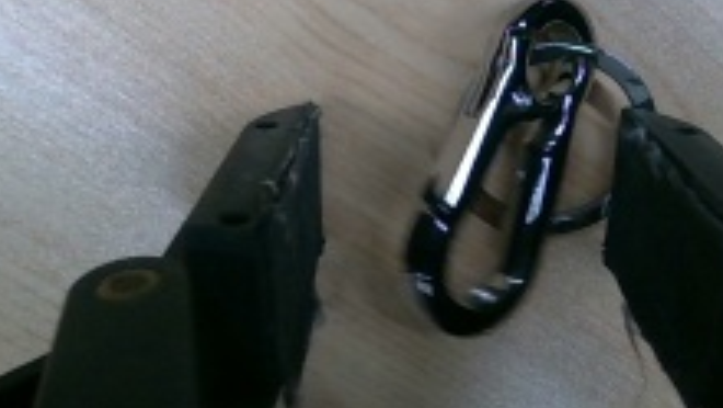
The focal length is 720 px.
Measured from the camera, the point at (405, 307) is 114mm away.
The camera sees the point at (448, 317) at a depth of 113mm.
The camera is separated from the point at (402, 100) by 106mm.
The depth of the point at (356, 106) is 106mm.
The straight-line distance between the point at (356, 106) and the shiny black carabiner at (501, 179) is 25mm.
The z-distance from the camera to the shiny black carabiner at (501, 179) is 109mm.
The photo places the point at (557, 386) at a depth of 118mm.
